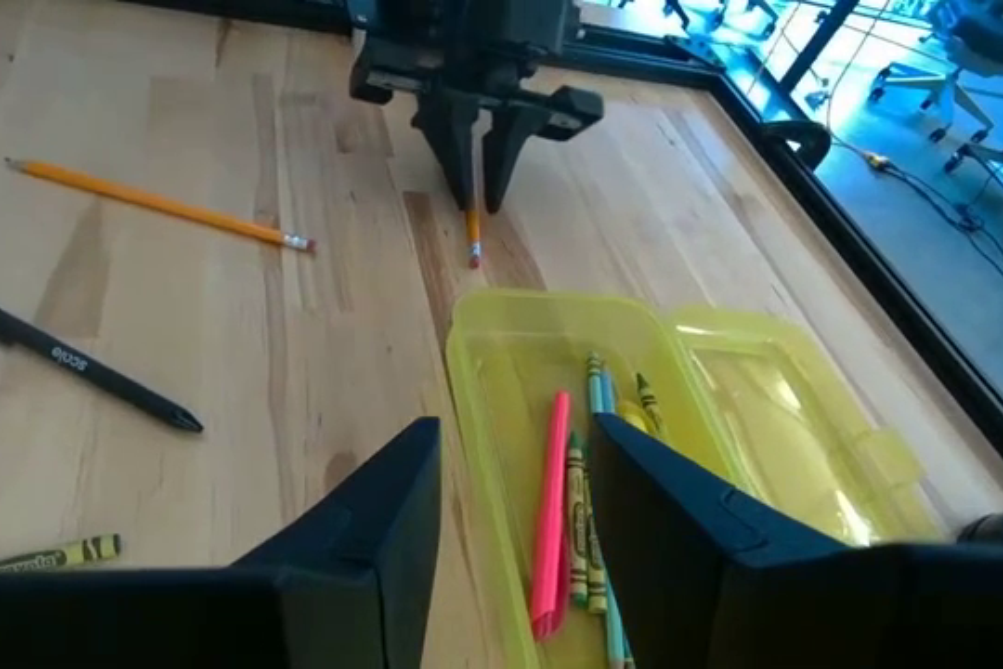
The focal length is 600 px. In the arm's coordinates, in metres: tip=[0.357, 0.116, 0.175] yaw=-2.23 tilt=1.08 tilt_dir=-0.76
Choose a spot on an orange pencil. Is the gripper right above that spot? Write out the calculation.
Orange pencil: pixel (45, 170)
Where the gripper would land: below the picture
Error right in the picture ≈ -0.235 m
Error up in the picture ≈ 0.256 m
Picture right, in the arm's axes = (cos(yaw), sin(yaw)) = (cos(-2.23), sin(-2.23)) = (-0.612, -0.790)
Picture up, in the arm's axes = (-sin(yaw), cos(yaw)) = (0.790, -0.612)
Move = error right * picture right + error up * picture up = -0.235 * (-0.612, -0.790) + 0.256 * (0.790, -0.612) = (0.346, 0.029) m
Goal = tip + move = (0.357, 0.116) + (0.346, 0.029) = (0.703, 0.145) m
Distance to move = sqrt(0.346^2 + 0.029^2) = 0.347 m
Lined up (within 0.02 m)? 0.347 >= 0.02, so no
